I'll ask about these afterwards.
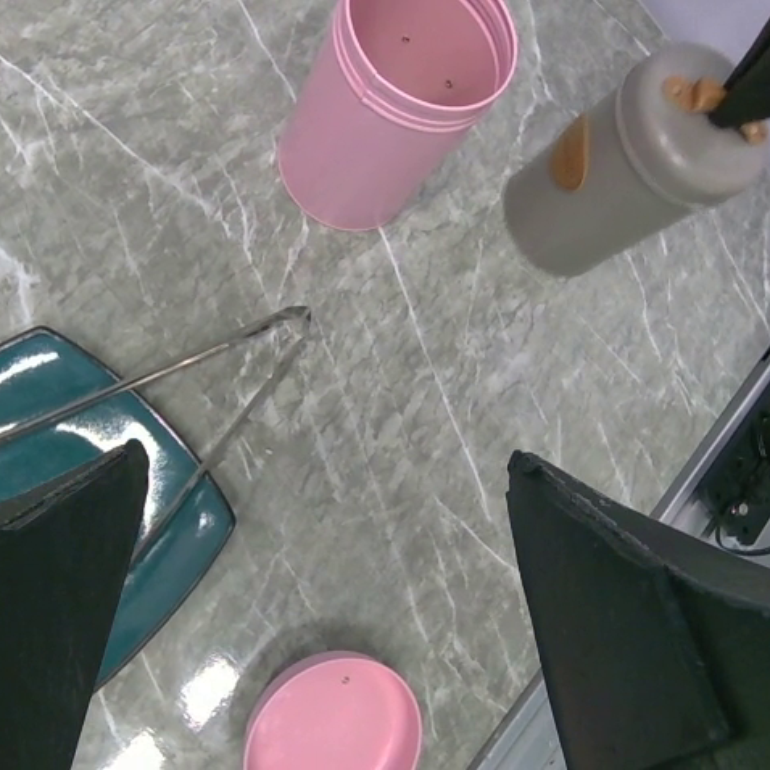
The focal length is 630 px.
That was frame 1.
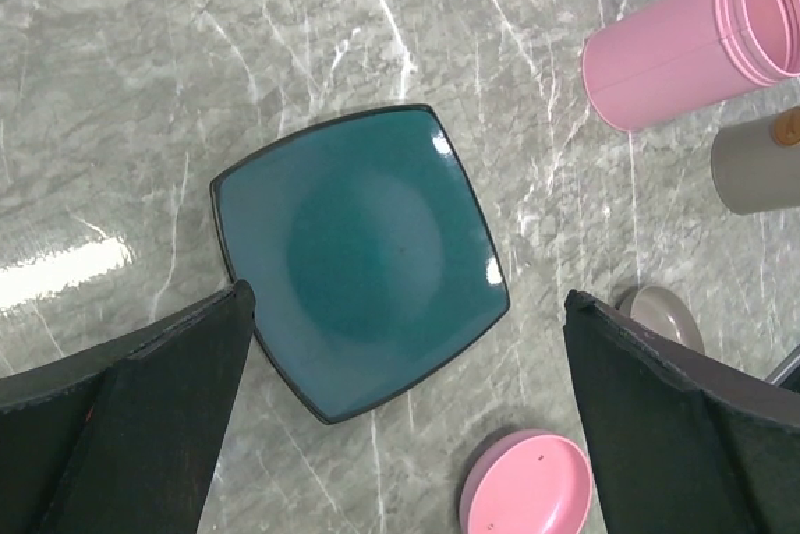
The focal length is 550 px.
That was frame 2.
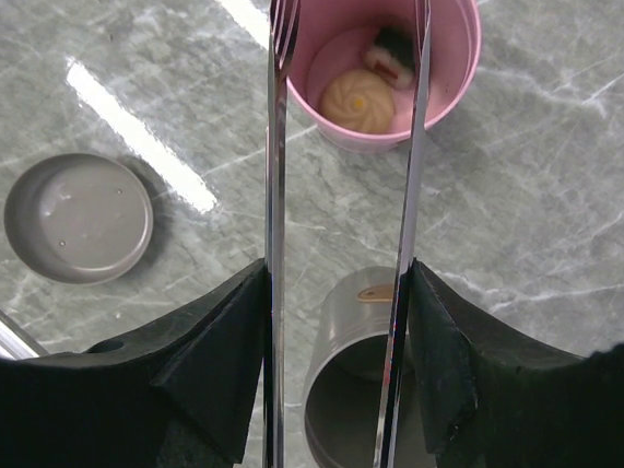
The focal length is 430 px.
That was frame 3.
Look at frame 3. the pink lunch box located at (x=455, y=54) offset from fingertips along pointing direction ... 15 cm
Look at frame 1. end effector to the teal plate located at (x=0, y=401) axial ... 14 cm
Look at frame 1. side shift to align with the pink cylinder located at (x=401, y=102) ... right 3 cm
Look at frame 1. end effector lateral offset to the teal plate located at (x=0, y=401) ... left 19 cm
